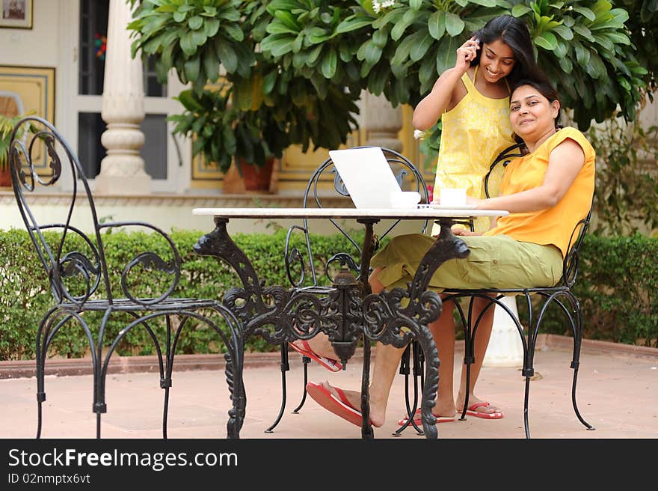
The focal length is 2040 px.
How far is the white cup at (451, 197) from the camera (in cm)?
680.9
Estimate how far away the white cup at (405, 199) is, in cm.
660.5
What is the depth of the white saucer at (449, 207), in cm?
660.5
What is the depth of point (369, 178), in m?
6.738
